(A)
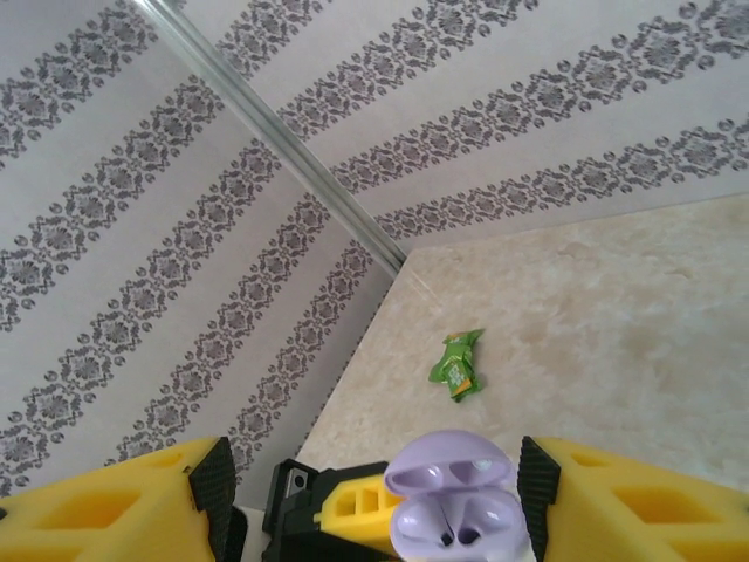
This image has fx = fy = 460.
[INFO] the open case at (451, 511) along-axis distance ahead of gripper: 4.1 cm.
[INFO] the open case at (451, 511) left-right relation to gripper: Right.
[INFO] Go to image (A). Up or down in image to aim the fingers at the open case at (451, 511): Down.
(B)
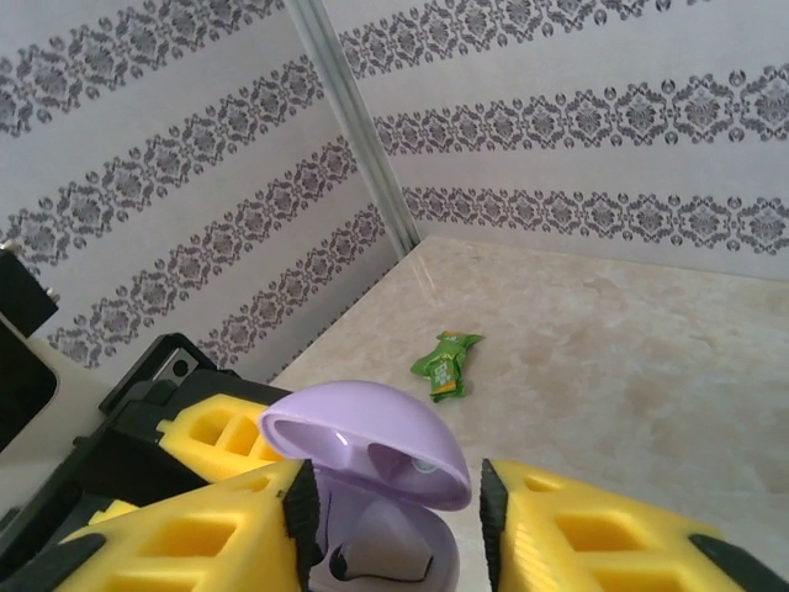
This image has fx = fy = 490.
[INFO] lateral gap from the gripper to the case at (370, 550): Left 0.6 cm.
